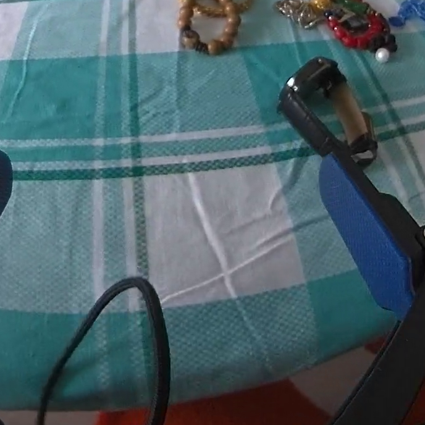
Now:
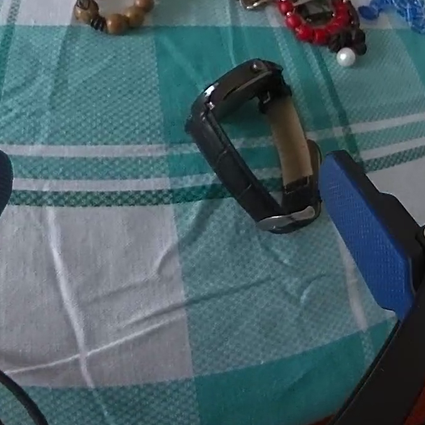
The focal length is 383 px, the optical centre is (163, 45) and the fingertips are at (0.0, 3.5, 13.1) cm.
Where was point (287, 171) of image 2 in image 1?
[350, 134]
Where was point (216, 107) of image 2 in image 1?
[298, 89]
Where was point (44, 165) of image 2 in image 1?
[180, 145]
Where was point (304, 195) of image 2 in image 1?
[364, 145]
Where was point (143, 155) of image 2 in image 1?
[249, 132]
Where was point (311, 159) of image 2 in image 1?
[365, 123]
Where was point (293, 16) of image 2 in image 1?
[339, 30]
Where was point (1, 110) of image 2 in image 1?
[141, 113]
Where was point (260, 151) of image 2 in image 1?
[329, 124]
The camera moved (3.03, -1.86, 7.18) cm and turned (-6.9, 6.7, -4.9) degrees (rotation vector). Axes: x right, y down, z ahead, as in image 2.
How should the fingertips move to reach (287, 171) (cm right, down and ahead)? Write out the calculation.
In image 1: (350, 134)
Lens distortion: too large to triangulate
Depth ~ 15.4 cm
Right of the camera ~ 5.4 cm
Down from the camera ~ 5.5 cm
Offset = (right, down, depth) - fingertips = (5.4, 5.5, 15.4) - (0.0, 3.5, 13.1) = (5.4, 2.0, 2.3) cm
Would closing now pinch that exact spot? no
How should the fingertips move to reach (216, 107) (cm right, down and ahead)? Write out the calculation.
In image 1: (298, 89)
Lens distortion: small
With the camera's turn undone = (298, 89) rotated by (6.9, -6.7, 4.9) degrees = (246, 51)
Shift in y = 51 - 107 = -56 px
Pixels from centre = 51 - 45 = 6 px
Depth = (focal length * move down - pixels from centre * move ahead) / shift = (383 * (-1.86) - 6 * 7.18) / (-56) = (-712.38 - 43.08) / (-56) = -755.46 / (-56) = 13.5 cm
Right of the camera = (x - centre x) * depth / focal length = (216 - 163) * 13.5 / 383 = 1.9 cm
Down from the camera = (y - centre y) * depth / focal length = (107 - 45) * 13.5 / 383 = 2.2 cm
Offset = (right, down, depth) - fingertips = (1.9, 2.2, 13.5) - (0.0, 3.5, 13.1) = (1.9, -1.3, 0.4) cm
Would closing now pinch that exact spot? maybe
